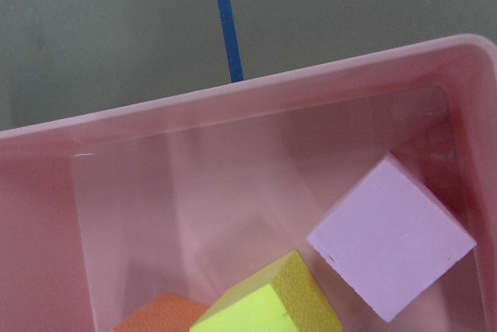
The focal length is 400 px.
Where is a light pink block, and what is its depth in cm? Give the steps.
Pixel: (389, 237)
Edge pixels: (348, 194), (431, 282)
Size in the image = √((431 - 348)² + (282 - 194)²) = 121 px
Physical size ≈ 6.1 cm
Distance = focal length × physical size / size in the image = 400 × 6.1 / 121 = 20.2 cm
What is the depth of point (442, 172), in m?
0.268
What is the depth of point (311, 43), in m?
0.297
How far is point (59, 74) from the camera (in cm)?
36.2
